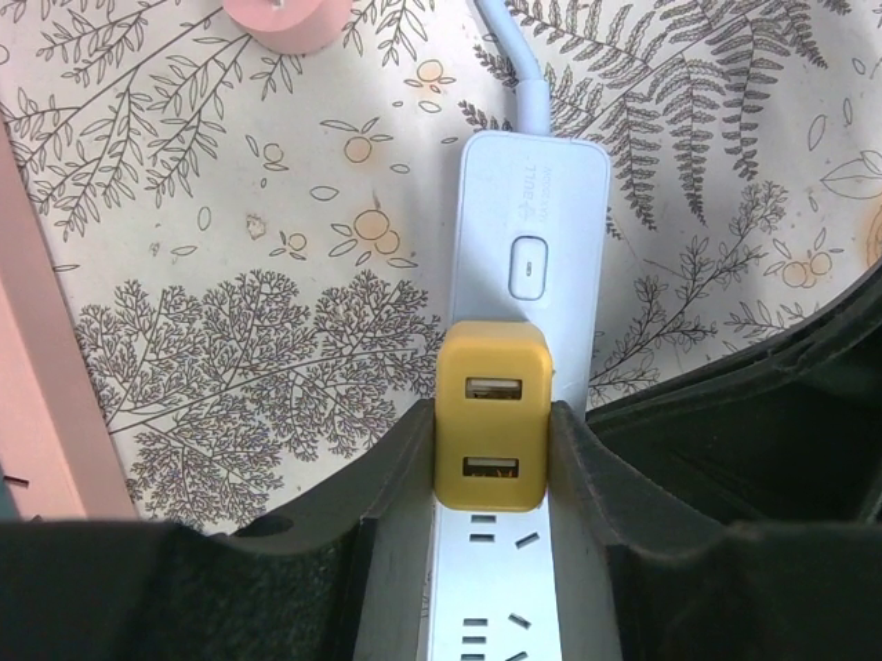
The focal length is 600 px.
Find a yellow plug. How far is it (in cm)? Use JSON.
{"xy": [493, 366], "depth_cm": 12.9}
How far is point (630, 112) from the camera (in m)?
0.20
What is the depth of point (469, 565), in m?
0.19
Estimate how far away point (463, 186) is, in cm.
16.8
